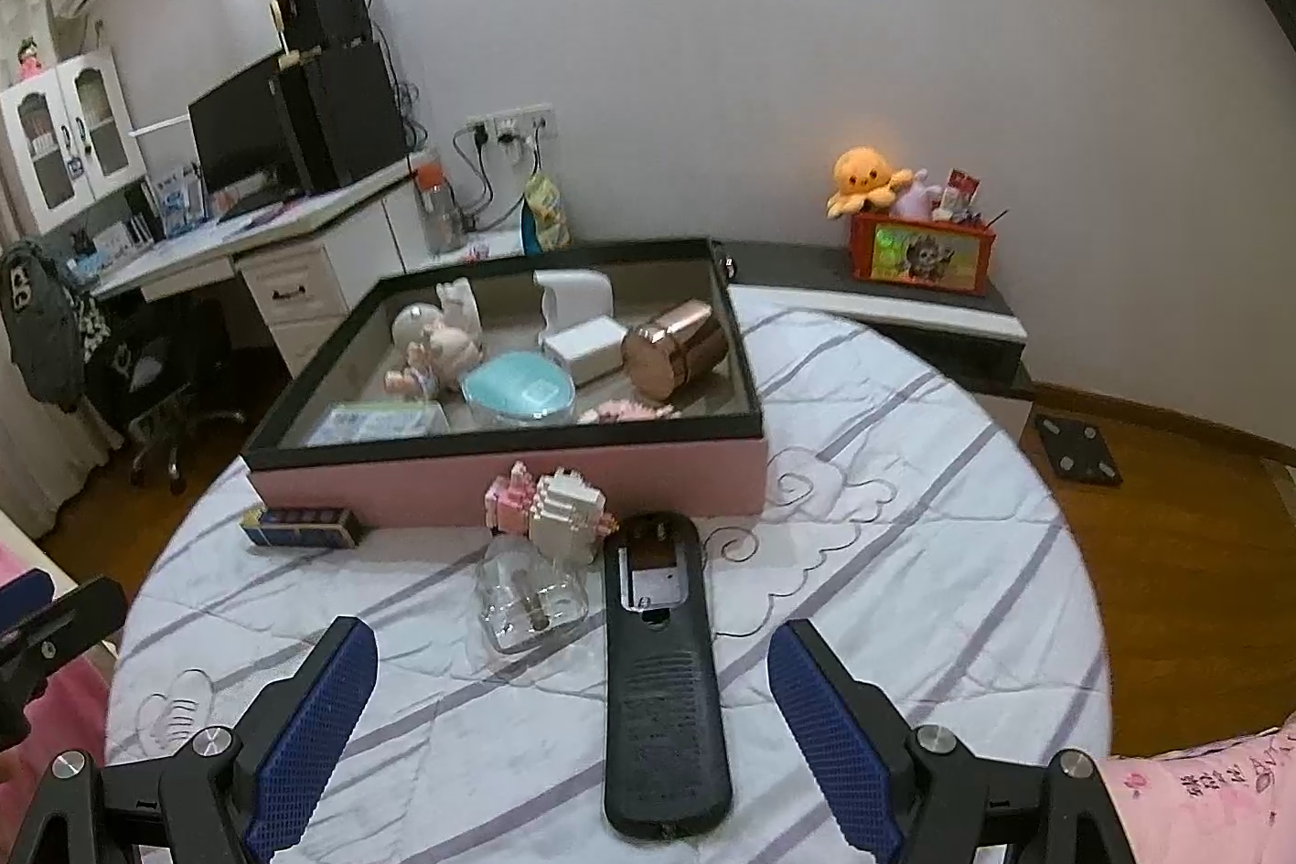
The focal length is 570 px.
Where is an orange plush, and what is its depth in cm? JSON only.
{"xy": [862, 174], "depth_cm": 93.8}
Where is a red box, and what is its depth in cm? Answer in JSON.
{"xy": [947, 256], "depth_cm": 93.8}
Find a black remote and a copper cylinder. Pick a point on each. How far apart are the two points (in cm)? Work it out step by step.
Black remote: at (669, 784), depth ≈ 17.0 cm
Copper cylinder: at (679, 346), depth ≈ 31.4 cm
Difference in the image plane ≈ 18.2 cm
Depth difference = 31.4 - 17.0 = 14.4 cm
Straight-line distance = √(difference in the image plane² + depth difference²) = √(18.2² + 14.4²) = 23.2 cm
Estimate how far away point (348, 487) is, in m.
0.283
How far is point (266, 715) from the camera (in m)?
0.076
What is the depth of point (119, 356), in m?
1.354
